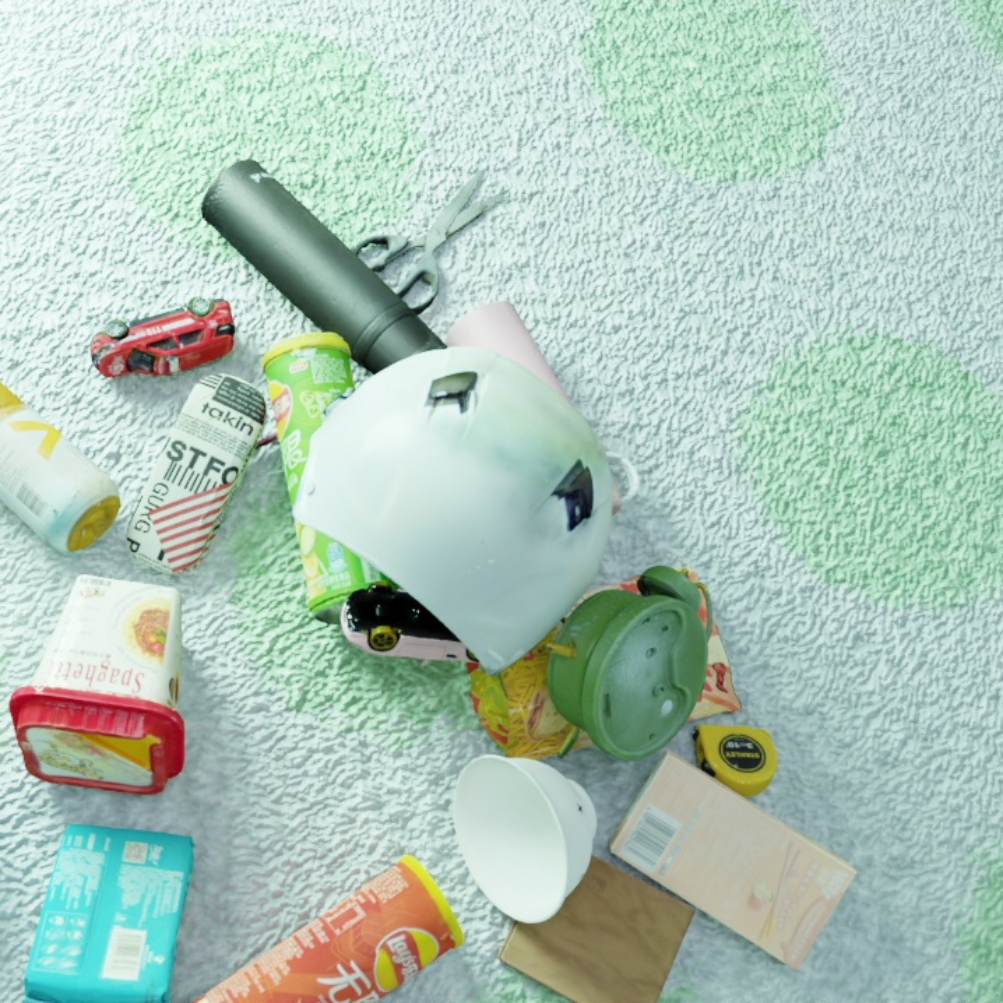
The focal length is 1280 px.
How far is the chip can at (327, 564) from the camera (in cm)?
98.8
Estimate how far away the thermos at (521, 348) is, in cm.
105.0
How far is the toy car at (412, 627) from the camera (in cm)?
91.7
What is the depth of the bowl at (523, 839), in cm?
90.5
